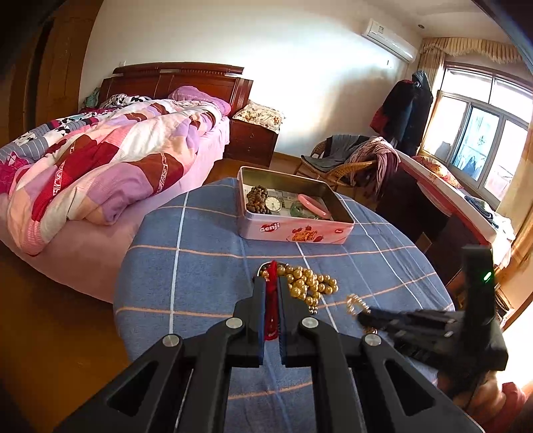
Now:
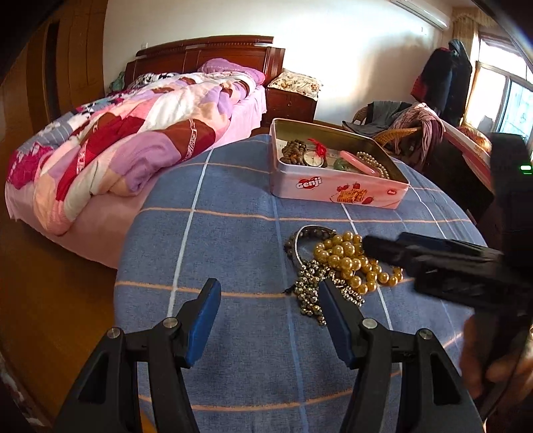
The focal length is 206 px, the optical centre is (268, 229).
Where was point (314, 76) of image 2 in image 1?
[277, 109]
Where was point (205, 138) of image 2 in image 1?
[174, 173]
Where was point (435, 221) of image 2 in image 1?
[380, 251]
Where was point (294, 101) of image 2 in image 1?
[256, 133]
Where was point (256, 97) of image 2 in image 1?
[221, 128]
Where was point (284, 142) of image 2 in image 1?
[249, 187]
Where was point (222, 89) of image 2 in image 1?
[191, 122]
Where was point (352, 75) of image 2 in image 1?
[314, 108]
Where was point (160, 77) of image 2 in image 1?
[132, 99]
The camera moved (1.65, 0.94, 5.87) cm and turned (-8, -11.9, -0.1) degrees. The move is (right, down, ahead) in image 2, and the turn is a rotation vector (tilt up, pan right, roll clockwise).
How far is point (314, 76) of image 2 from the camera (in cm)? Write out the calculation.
Match in image 1: (277, 109)
Lens distortion: too large to triangulate
Depth by eye ≈ 180.9 cm
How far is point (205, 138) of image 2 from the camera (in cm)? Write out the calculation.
Match in image 1: (174, 173)
Lens distortion: too large to triangulate
Depth by eye ≈ 57.3 cm
